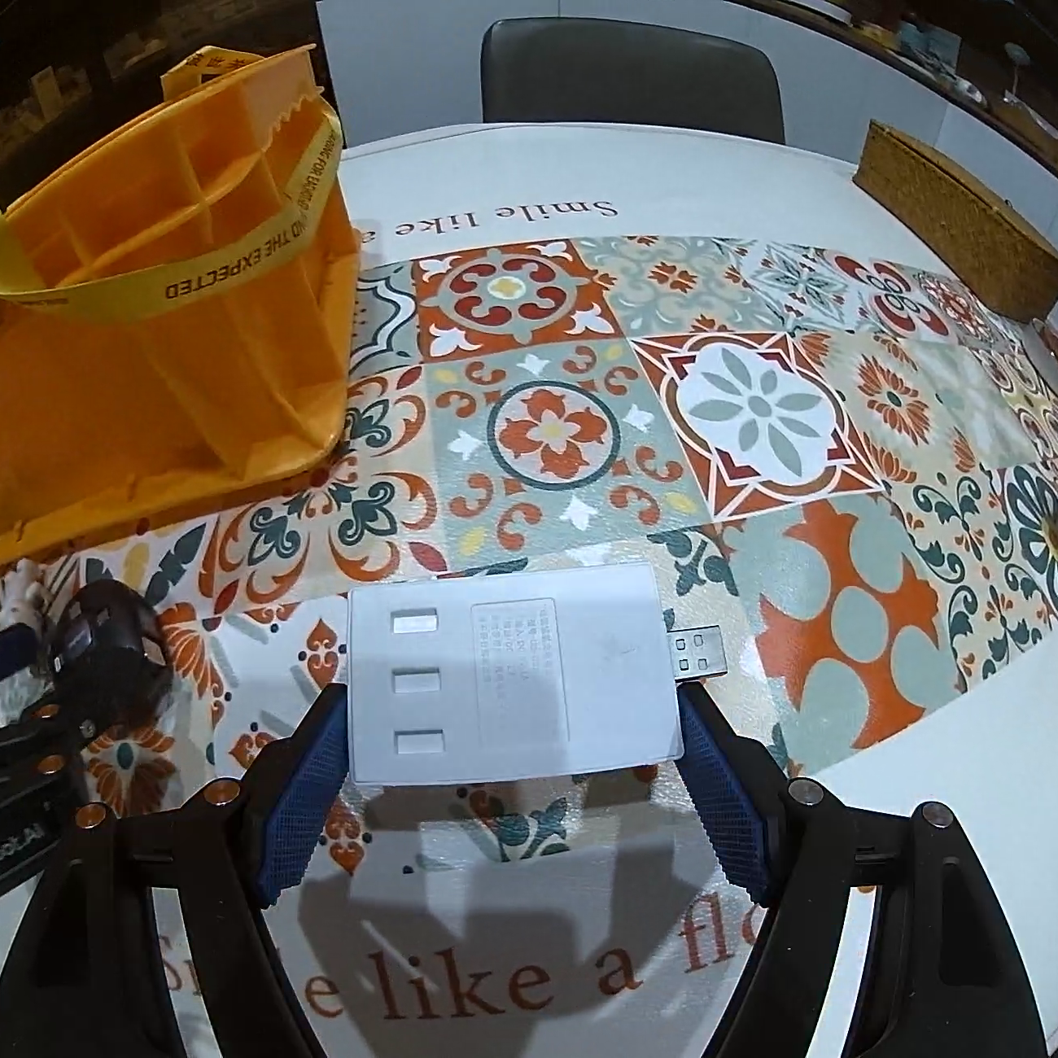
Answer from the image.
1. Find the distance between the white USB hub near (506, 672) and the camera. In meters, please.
0.109 m
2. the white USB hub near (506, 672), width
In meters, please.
0.046 m
